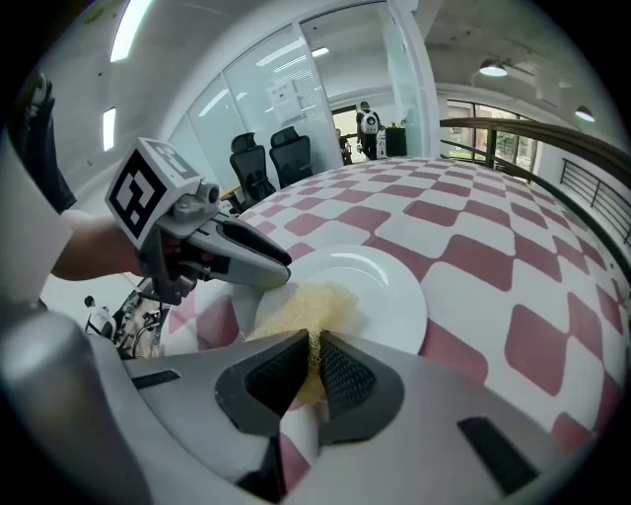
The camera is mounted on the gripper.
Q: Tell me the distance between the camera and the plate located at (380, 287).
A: 5.2 in
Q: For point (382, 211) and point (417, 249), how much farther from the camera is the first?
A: 3.3 in
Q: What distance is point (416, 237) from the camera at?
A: 6.8 in
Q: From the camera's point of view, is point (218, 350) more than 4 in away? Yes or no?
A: no
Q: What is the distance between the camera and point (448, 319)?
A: 3.7 in
